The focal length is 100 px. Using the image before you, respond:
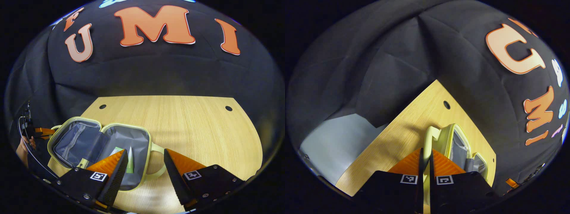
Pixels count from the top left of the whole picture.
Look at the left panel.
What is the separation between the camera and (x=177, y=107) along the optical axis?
52.9cm

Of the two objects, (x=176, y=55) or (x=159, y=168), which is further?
(x=176, y=55)

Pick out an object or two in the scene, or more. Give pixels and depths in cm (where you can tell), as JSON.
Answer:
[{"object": "suitcase", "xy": [101, 146], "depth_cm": 30.9}, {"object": "green tube", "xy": [130, 160]}, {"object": "pale box", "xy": [115, 150]}]

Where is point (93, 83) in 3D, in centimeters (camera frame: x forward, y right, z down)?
(63.7, -34.9, -20.1)

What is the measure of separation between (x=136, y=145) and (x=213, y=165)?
30.0cm

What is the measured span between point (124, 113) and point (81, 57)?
0.505 metres

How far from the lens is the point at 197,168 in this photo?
2.86 inches

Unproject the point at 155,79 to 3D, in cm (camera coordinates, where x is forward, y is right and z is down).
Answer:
(54.2, 7.1, -18.1)

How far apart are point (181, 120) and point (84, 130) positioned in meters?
0.456

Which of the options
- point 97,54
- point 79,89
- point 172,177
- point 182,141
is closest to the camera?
point 172,177

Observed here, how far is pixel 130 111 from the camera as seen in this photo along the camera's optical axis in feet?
1.790

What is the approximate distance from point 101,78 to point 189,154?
2.232ft

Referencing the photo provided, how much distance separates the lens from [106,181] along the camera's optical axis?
59 mm

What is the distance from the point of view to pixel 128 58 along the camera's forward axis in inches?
18.11

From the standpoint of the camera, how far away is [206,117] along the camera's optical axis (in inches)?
17.18

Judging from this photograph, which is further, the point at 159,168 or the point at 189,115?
the point at 189,115

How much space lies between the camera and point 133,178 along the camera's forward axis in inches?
8.83

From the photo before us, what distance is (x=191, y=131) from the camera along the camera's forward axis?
15.13 inches
